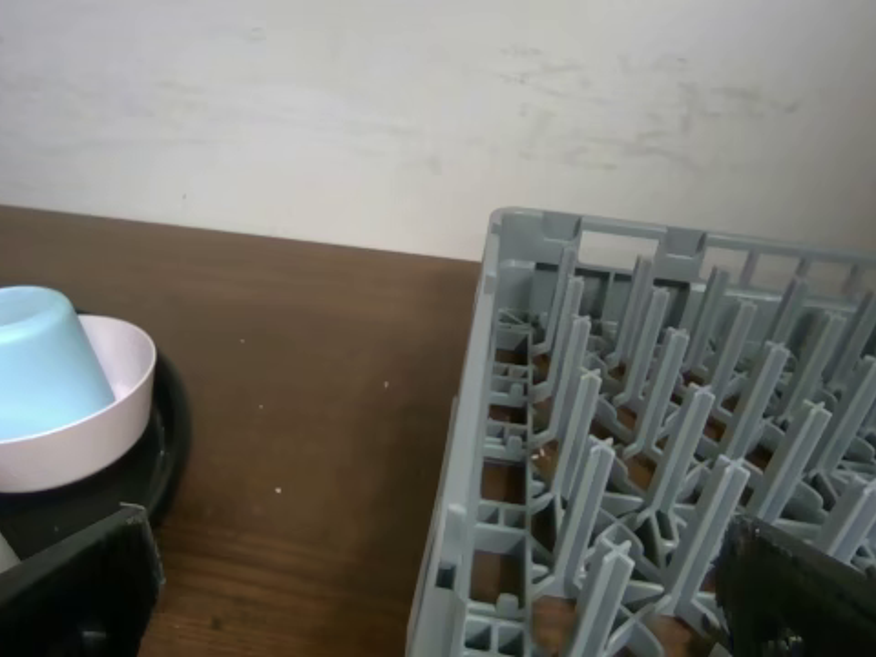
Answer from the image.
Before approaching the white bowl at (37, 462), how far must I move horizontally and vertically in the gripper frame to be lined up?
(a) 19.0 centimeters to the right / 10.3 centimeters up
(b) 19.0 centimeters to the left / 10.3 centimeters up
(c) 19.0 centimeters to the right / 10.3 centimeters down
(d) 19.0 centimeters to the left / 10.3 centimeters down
d

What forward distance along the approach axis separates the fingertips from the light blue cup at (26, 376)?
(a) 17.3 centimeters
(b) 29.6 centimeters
a

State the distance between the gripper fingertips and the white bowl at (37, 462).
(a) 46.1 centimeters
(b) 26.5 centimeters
b

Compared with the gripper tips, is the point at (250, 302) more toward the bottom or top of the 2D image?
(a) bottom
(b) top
b

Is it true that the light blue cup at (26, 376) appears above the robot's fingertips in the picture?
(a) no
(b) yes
b

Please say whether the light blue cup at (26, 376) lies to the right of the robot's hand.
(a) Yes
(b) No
b

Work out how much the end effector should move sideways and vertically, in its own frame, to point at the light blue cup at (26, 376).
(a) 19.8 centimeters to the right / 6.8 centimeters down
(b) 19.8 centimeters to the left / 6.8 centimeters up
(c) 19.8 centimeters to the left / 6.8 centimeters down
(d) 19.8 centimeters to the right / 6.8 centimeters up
c

